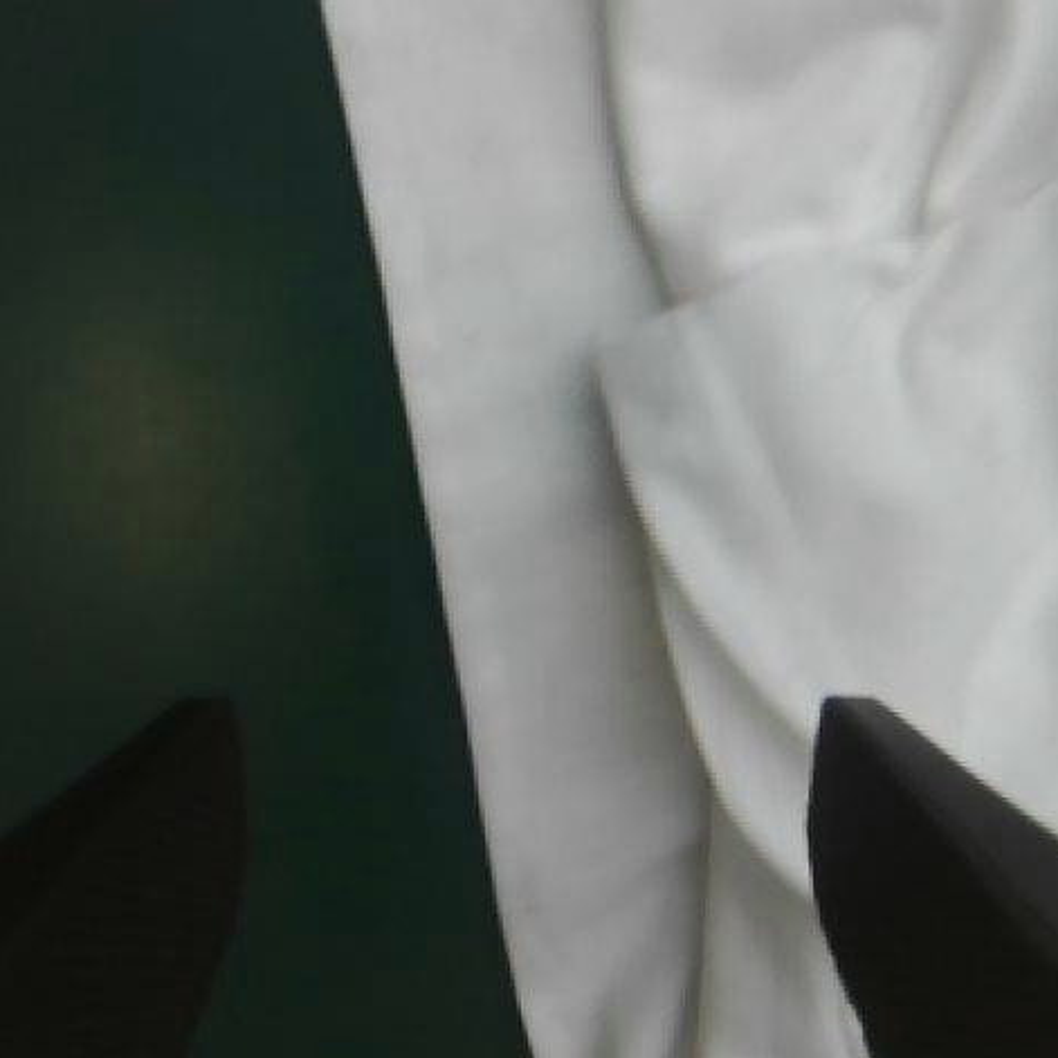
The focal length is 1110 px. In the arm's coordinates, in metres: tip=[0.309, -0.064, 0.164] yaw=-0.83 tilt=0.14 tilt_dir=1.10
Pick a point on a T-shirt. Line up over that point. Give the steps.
T-shirt: pixel (895, 450)
Spot straight below the gripper: (553, 553)
Error right in the image ≈ 0.056 m
Error up in the image ≈ 0.021 m
Image right, in the arm's axes = (cos(yaw), sin(yaw)) = (cos(-0.83), sin(-0.83)) = (0.675, -0.738)
Image up, in the arm's axes = (-sin(yaw), cos(yaw)) = (0.738, 0.675)
Move = error right × image right + error up × image up = 0.056 × (0.675, -0.738) + 0.021 × (0.738, 0.675) = (0.053, -0.027) m
New position = tip + move = (0.309, -0.064) + (0.053, -0.027) = (0.362, -0.091) m
Distance to move = √(0.053² + (-0.027)²) = 0.059 m
Lined up already (within 0.02 m)? 0.059 ≥ 0.02, so no
